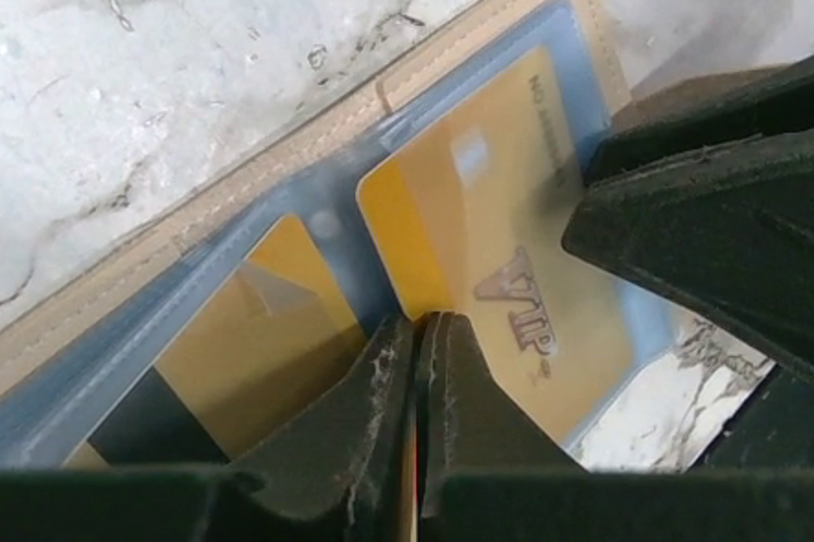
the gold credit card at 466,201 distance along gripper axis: 2.4 cm
